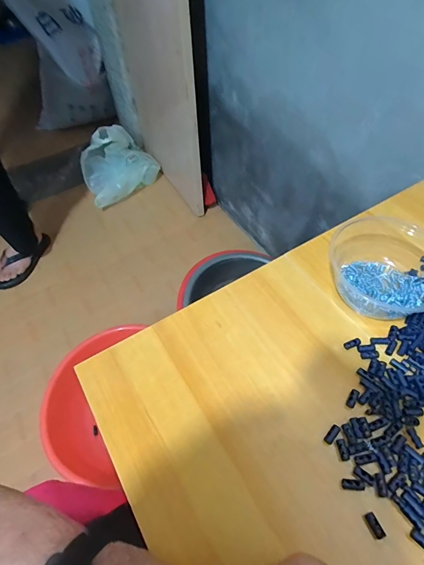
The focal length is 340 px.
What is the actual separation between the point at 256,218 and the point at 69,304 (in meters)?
0.656

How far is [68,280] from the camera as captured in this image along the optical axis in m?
1.096

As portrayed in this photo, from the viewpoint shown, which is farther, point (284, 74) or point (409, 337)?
point (284, 74)

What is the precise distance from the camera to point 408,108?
0.525m

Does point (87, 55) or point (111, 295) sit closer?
point (111, 295)

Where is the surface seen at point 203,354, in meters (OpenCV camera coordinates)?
(-0.010, 0.081, 0.381)

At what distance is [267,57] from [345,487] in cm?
80.3

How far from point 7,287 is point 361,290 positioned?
3.418ft

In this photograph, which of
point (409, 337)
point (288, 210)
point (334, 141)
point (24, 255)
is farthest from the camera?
point (24, 255)

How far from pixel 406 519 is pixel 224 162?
41.60 inches

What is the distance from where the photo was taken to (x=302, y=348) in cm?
38.5

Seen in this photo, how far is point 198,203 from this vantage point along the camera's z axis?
1196mm

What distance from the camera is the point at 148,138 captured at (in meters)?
1.377

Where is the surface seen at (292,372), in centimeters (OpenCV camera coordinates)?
(8.7, 9.7, 36.9)

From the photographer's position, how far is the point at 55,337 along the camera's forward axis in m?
1.037

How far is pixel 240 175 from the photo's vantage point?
1.090 metres

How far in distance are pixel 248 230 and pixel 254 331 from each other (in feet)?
2.579

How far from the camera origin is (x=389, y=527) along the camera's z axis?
0.283 metres

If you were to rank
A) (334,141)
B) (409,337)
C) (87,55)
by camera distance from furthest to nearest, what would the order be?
1. (87,55)
2. (334,141)
3. (409,337)

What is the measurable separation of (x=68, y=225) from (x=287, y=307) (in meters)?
1.004

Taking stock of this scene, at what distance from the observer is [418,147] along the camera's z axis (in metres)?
0.539

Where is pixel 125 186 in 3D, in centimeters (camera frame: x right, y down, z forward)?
(-32.2, -35.4, 125.8)

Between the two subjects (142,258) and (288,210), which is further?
(142,258)
